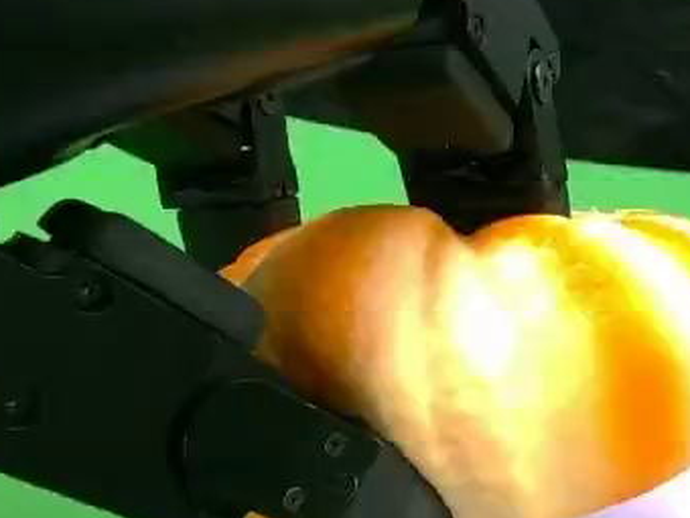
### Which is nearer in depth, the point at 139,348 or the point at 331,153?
the point at 139,348

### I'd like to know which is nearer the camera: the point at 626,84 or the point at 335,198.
the point at 335,198

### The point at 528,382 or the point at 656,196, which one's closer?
the point at 528,382

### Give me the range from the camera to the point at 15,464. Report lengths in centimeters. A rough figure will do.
8 centimeters

